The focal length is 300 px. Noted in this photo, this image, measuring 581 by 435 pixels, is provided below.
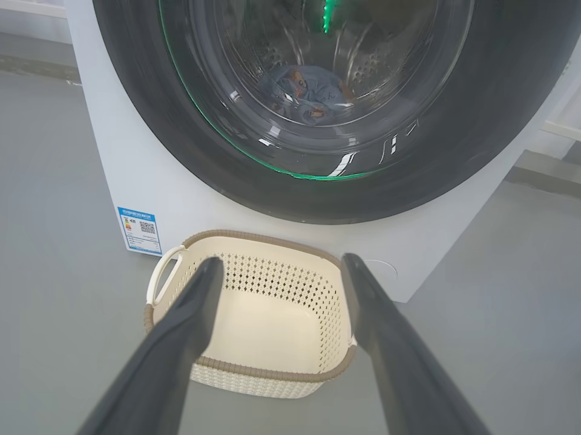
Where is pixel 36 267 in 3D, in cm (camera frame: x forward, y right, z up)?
(53.4, -46.6, -9.2)

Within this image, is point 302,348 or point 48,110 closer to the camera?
point 302,348

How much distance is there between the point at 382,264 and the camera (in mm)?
532

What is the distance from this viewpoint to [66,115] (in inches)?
34.30

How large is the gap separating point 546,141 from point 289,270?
140.8 centimetres

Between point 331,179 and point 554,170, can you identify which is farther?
point 554,170

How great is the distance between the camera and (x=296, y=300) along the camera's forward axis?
570 mm

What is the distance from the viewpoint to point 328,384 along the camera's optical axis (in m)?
0.479

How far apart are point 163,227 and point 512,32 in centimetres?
53.9

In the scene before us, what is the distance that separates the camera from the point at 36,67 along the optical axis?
38.96 inches

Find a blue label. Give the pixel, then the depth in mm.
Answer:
(141, 229), 531 mm

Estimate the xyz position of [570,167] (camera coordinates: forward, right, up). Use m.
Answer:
(1.241, 1.211, 0.218)

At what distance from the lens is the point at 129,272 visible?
1.848 ft

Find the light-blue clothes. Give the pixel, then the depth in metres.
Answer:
(305, 94), 0.451 metres

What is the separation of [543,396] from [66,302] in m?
0.859

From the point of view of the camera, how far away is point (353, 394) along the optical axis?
0.474 m

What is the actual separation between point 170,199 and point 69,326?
0.261m

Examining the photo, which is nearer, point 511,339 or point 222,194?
point 222,194

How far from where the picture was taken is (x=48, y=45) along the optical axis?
1085 mm
